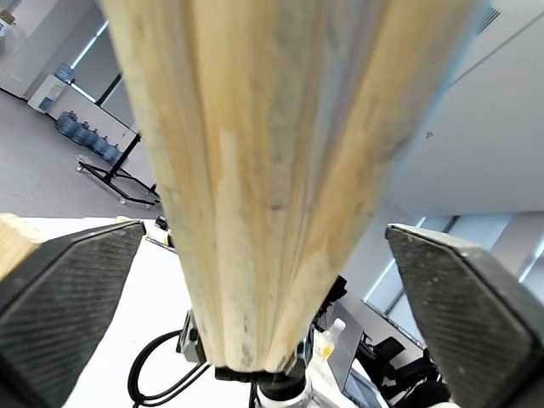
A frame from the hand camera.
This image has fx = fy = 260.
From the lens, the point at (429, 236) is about 2.9 inches away.
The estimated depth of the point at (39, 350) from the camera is 2.0 inches.
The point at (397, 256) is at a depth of 3.4 inches.
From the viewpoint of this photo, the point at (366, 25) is 2.0 inches away.
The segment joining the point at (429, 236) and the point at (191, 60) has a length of 2.9 inches.
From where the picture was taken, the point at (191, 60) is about 2.0 inches away.
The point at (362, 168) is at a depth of 2.5 inches.
